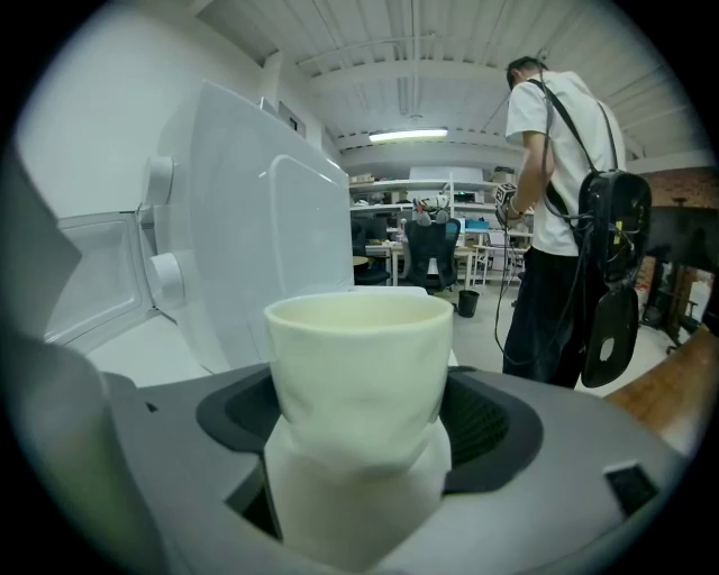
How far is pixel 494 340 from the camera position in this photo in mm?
1335

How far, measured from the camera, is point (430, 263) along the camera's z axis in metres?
1.551

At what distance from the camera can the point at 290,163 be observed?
0.168 m

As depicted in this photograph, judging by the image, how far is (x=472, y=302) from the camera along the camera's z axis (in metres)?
1.663
